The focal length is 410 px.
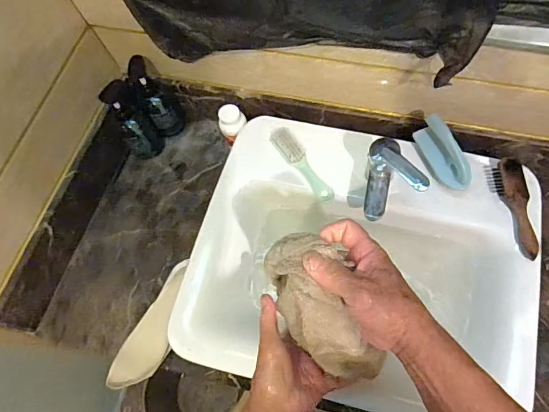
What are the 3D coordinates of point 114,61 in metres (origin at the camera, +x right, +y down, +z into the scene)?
(-0.308, -0.282, 0.842)

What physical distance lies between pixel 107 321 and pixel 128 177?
0.946 feet

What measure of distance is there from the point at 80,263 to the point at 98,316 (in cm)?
11.2

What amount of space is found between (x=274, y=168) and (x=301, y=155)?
0.171 feet

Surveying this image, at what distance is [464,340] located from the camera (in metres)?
0.61

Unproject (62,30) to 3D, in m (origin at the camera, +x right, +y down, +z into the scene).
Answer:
(-0.356, -0.299, 0.742)

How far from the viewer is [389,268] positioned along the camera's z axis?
0.38 meters

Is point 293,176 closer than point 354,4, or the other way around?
point 354,4

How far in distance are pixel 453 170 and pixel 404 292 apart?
346mm

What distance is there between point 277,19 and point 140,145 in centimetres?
41.1

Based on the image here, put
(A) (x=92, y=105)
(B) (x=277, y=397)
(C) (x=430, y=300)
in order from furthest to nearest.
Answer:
(A) (x=92, y=105) → (C) (x=430, y=300) → (B) (x=277, y=397)

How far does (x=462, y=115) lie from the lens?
2.247 ft

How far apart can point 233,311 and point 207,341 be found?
0.208 ft

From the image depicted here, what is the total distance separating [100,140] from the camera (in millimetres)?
846

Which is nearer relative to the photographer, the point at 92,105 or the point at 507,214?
the point at 507,214

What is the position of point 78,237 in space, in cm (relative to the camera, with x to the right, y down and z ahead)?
(-36.7, 6.0, 82.0)

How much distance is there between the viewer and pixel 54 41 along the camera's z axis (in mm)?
732

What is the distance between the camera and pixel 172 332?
0.63 meters

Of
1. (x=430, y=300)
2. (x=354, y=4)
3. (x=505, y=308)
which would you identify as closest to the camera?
(x=354, y=4)

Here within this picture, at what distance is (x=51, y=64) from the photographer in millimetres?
734

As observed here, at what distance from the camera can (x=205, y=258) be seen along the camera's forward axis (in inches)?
26.77

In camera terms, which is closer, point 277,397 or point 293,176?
point 277,397

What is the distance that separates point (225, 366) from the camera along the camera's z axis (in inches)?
25.78
